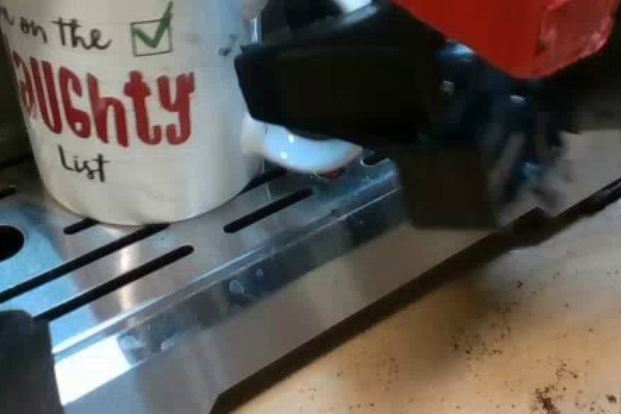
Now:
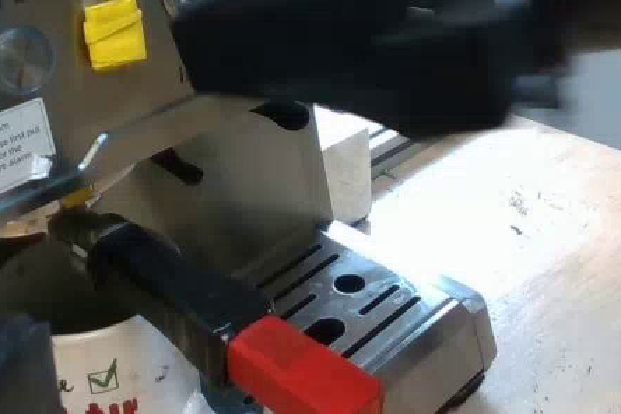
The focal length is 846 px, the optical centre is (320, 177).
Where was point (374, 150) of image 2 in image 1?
out of view
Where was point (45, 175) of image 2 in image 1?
out of view
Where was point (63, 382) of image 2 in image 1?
[95, 33]
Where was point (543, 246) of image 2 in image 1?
out of view
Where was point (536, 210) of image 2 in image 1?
out of view
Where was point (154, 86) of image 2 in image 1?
out of view
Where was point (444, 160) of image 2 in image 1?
out of view
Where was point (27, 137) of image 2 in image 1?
out of view
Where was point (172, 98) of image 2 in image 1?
out of view
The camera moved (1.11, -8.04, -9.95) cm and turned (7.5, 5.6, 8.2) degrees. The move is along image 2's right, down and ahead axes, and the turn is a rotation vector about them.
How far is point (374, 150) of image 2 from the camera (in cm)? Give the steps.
In image 1: out of view, so can't triangulate
Estimated depth ≈ 71.3 cm
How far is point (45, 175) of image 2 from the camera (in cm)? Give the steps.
In image 1: out of view, so can't triangulate
Estimated depth ≈ 26.4 cm
